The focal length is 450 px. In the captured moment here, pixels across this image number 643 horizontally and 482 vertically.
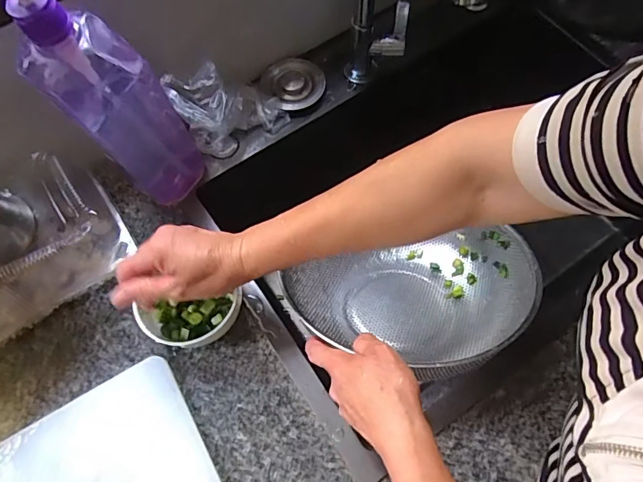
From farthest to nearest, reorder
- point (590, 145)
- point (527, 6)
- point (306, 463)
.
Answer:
point (527, 6)
point (306, 463)
point (590, 145)

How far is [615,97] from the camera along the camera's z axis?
0.229 metres

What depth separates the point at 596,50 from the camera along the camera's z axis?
623 mm

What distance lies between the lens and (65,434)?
444 mm

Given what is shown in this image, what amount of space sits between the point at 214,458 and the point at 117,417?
0.107 metres

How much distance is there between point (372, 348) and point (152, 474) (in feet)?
0.836

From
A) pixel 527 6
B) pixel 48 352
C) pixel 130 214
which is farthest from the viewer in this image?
pixel 527 6

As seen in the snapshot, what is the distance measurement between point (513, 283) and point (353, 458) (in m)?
0.260

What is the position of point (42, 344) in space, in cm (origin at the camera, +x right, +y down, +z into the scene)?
(-30.0, 11.1, 48.5)

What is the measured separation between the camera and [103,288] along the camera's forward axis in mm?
508

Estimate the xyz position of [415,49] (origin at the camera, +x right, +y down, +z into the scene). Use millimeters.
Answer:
(134, -273, 634)

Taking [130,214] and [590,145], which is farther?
[130,214]

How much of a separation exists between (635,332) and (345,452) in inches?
11.42

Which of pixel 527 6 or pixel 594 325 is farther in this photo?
pixel 527 6

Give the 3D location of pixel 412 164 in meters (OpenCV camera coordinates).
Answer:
(0.067, -0.056, 0.325)

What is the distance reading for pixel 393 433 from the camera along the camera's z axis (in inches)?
12.28

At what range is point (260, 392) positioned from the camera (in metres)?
0.460

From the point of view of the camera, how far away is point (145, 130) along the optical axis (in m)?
0.460

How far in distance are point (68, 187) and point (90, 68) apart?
0.124 meters

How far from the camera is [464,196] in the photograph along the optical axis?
320 mm

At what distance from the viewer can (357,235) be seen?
353 millimetres

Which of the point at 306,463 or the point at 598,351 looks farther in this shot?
the point at 306,463

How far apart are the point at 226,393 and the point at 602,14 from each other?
0.699m
